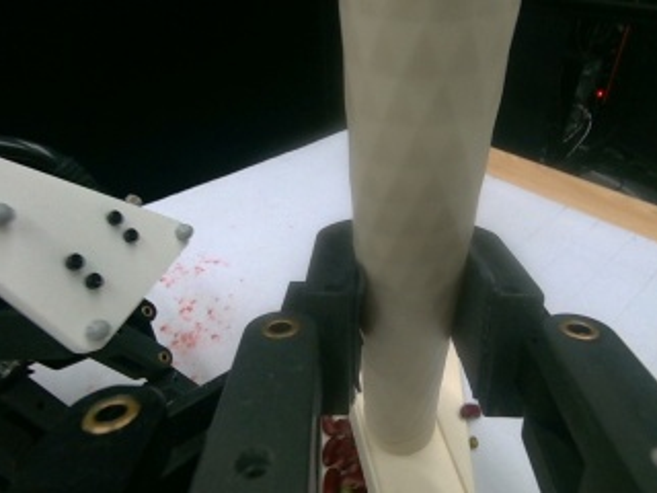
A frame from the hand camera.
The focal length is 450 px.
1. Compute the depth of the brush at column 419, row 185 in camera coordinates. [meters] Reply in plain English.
From the viewpoint of this photo, the brush at column 419, row 185 is 0.070 m away.
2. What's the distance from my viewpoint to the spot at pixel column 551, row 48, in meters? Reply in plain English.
Relative to the camera, the spot at pixel column 551, row 48 sits at a depth of 1.293 m.
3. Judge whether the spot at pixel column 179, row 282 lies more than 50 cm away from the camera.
No.
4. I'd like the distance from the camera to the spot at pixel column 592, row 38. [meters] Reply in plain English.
The camera sees the spot at pixel column 592, row 38 at a depth of 1.555 m.
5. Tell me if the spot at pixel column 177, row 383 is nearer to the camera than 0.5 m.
Yes.
